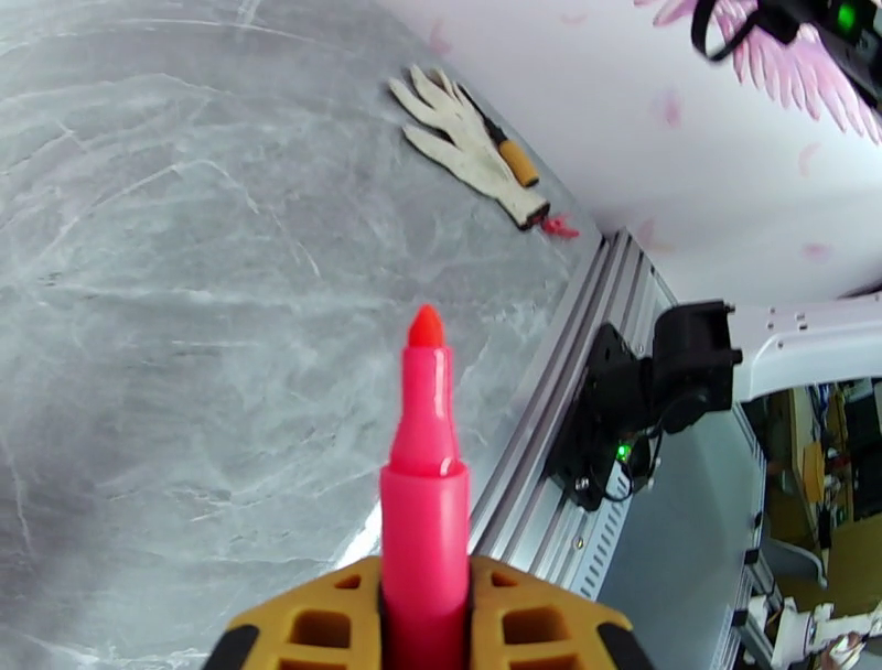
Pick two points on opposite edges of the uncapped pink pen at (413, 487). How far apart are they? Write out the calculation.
Physical size ≈ 1.4 cm
Edges: (379, 487), (469, 487)
Apparent size = 469 − 379 = 90 px
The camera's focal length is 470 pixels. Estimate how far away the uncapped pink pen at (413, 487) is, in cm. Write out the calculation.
Distance = focal length × physical size / apparent size = 470 × 1.4 / 90 = 7.3 cm
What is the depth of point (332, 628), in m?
0.07
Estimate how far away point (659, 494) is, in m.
0.44
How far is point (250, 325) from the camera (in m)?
0.26
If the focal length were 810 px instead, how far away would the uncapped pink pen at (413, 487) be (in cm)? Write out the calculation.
Distance = focal length × physical size / apparent size = 810 × 1.4 / 90 = 12.6 cm
